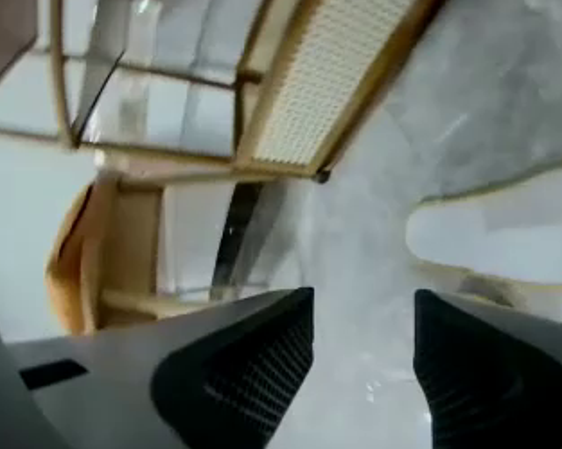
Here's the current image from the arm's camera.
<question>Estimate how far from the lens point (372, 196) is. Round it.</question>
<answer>42 centimeters</answer>
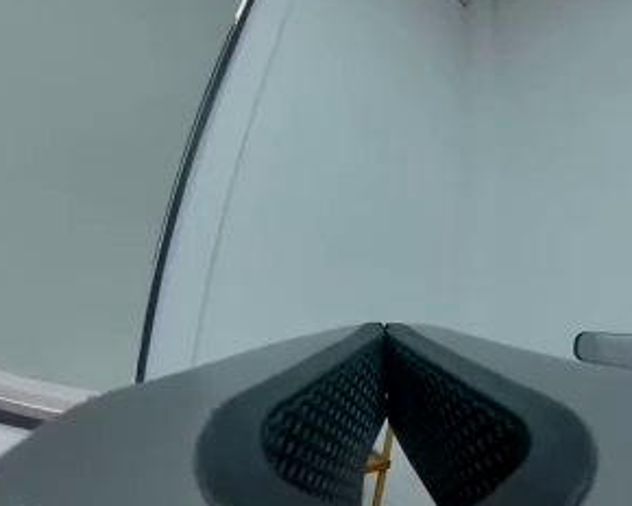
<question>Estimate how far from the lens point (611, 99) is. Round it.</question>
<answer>76 centimeters</answer>
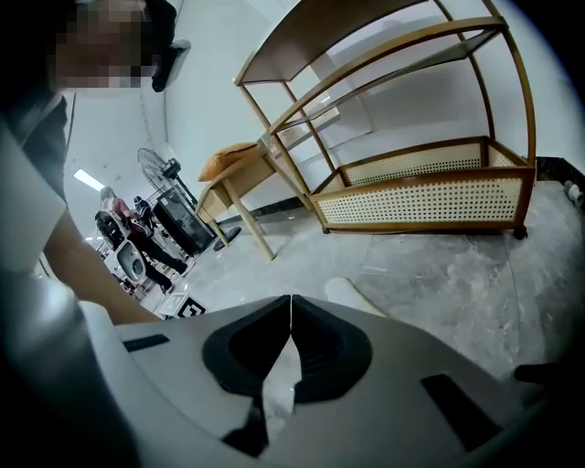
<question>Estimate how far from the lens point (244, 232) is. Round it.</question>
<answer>138 centimeters</answer>
